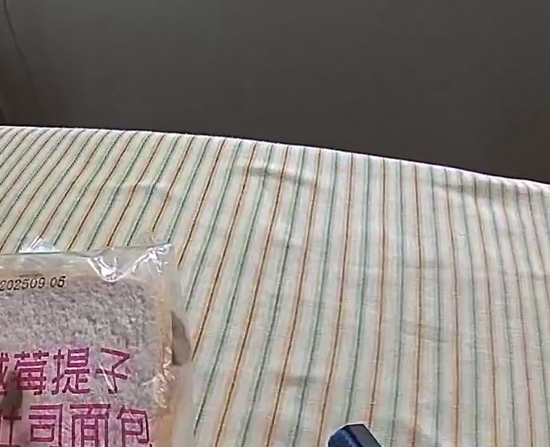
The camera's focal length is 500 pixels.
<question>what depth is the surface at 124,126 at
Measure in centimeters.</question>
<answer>approximately 74.6 cm</answer>
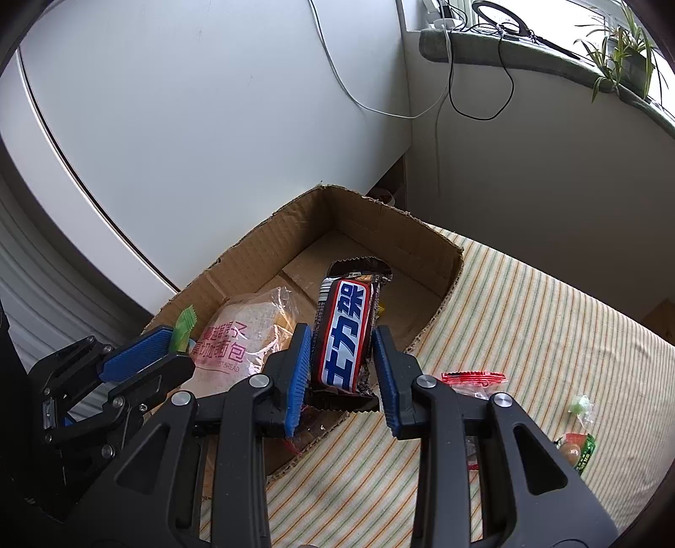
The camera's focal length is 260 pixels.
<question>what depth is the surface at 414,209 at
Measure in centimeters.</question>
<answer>approximately 76.9 cm</answer>
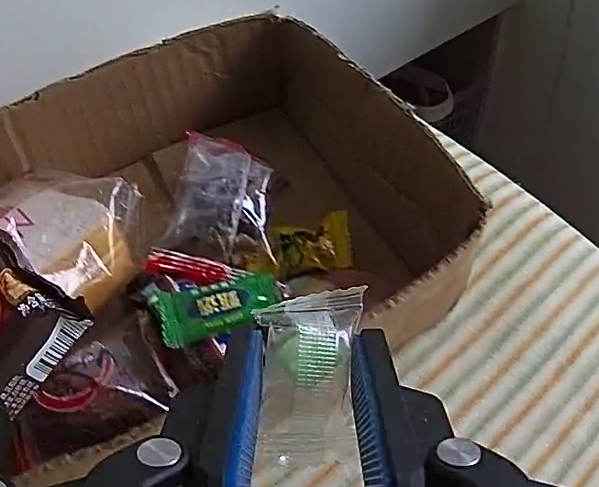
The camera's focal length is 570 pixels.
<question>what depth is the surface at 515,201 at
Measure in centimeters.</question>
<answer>approximately 26.3 cm</answer>
